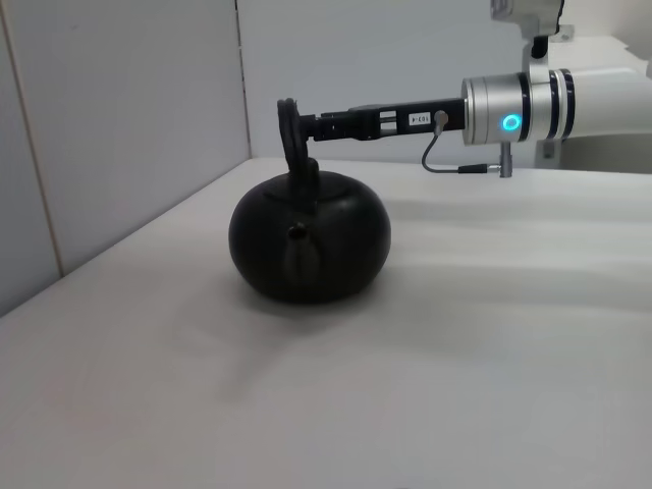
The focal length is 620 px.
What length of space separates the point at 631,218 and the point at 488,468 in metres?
0.40

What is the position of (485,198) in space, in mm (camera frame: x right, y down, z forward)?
(188, -55, 703)

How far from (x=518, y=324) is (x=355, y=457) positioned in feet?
0.59

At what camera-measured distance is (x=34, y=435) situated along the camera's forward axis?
0.37 meters

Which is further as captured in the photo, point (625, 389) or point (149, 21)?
point (149, 21)

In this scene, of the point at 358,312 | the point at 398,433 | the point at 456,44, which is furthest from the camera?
the point at 456,44

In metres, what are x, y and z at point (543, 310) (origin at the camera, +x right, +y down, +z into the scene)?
(0.169, 0.048, 0.471)

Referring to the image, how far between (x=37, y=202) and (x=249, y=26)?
1.359ft

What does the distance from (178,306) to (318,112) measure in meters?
0.43

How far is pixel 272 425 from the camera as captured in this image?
36.5 centimetres

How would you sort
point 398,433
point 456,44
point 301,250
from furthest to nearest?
1. point 456,44
2. point 301,250
3. point 398,433

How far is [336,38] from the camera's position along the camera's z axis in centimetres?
79.9

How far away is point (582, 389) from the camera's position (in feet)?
1.25

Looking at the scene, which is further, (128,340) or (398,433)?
(128,340)

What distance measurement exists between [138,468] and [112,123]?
0.38 m

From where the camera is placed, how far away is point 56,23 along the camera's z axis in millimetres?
529

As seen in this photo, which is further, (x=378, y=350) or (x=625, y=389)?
(x=378, y=350)

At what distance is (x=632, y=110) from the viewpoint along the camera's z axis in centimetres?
46.4

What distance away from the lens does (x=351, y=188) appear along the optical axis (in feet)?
1.60

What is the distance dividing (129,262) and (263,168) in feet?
1.03

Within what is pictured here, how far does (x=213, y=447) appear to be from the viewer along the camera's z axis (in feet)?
1.15

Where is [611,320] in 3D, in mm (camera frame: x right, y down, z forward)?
(212, 53, 454)

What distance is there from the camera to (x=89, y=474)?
337mm
